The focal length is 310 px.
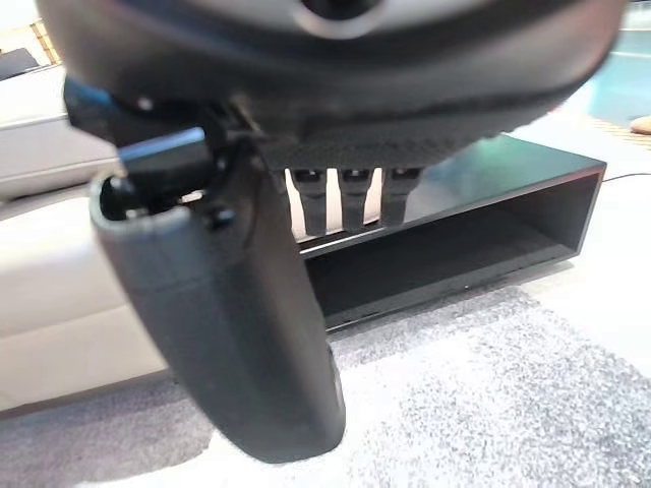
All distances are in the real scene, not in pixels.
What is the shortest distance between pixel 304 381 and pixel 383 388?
0.437 metres

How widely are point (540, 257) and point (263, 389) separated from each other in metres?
0.663

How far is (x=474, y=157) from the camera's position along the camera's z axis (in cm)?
61.8

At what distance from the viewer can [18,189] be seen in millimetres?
406

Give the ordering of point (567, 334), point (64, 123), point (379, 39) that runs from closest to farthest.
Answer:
point (379, 39) < point (64, 123) < point (567, 334)

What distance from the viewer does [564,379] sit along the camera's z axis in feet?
1.381

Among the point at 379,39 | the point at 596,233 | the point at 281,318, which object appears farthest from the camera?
the point at 596,233

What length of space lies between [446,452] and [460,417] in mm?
51

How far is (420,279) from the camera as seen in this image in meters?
0.589

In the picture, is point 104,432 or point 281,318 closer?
point 281,318

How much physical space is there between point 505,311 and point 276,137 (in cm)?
59.7

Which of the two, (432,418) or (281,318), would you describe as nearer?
(281,318)

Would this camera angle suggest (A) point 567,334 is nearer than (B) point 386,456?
No

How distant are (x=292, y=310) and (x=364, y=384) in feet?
1.493

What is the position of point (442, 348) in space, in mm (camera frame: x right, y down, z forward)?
(195, 156, 501)

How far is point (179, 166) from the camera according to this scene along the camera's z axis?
5.3 centimetres

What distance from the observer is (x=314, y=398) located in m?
0.080

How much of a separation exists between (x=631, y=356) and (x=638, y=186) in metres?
0.623

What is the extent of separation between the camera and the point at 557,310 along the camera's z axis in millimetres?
520

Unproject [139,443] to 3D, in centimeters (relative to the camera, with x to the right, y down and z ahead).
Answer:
(-28.3, 29.4, 47.0)

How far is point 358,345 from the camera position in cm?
54.4

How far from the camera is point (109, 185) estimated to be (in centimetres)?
5.9

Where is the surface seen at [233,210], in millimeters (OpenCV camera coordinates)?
(-16, -7, 53)
